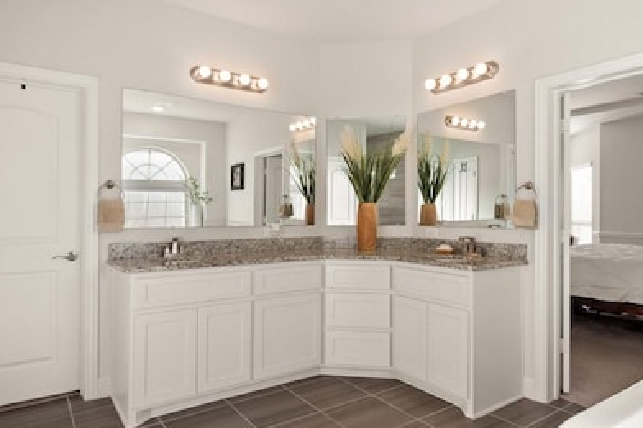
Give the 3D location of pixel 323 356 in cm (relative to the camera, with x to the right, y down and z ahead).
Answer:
(2, 102, 322)

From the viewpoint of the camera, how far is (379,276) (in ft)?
10.3

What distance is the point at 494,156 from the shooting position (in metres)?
3.19

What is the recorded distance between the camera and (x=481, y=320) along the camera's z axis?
2623mm

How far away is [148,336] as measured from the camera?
256 cm

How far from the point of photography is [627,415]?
1228 millimetres

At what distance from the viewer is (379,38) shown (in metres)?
3.72

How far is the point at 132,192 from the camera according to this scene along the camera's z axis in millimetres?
3030

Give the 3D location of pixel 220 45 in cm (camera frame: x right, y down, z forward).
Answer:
(-75, -126, 340)

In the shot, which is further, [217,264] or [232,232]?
[232,232]

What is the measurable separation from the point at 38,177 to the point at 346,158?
209cm

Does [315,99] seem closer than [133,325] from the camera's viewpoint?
No

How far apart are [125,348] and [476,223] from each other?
2431mm

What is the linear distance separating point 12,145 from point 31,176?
0.20 m

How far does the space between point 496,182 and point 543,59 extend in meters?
0.85

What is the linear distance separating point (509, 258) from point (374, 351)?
1117 millimetres

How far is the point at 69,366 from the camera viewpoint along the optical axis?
2901mm

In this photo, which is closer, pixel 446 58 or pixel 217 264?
pixel 217 264

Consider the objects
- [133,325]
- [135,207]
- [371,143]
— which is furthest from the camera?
[371,143]

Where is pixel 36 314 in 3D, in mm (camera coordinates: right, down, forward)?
(-1724, 608, 2797)

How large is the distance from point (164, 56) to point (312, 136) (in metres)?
1.27

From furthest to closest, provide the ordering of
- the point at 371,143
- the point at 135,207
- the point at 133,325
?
the point at 371,143 → the point at 135,207 → the point at 133,325

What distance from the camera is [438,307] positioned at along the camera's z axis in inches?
110
